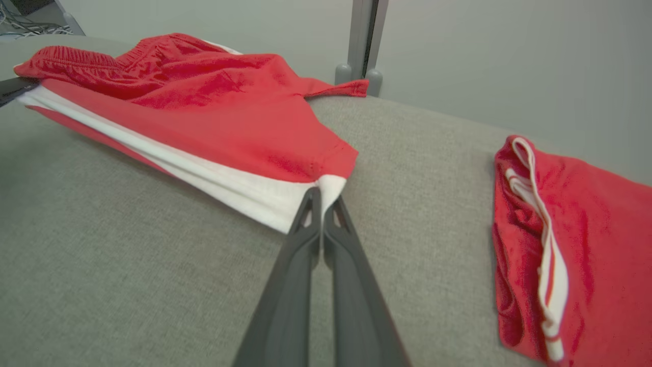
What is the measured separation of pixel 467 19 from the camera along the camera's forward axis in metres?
0.41

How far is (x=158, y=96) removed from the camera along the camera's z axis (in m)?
0.24

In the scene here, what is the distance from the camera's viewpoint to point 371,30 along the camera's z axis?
500 mm

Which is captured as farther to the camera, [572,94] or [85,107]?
[572,94]

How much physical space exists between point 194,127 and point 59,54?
0.15 m

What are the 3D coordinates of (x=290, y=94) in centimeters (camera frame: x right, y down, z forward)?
(-3.7, -9.3, 27.0)

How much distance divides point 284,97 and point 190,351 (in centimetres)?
22.8

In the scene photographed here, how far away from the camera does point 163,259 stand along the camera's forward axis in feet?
0.55

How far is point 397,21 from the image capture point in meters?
0.46

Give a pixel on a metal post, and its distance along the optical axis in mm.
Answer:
[362, 41], 512 mm

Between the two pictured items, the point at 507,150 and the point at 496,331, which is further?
the point at 507,150

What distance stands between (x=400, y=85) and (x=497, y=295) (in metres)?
0.49

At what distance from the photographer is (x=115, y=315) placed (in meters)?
0.15

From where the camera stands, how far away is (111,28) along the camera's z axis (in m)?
0.76

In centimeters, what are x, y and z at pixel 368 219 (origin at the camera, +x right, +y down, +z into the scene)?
(3.3, 3.0, 19.0)

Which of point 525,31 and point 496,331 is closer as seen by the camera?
point 496,331

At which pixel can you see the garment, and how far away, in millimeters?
(204,102), 252 millimeters

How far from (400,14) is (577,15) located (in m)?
0.27

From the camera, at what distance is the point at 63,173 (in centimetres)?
20.8
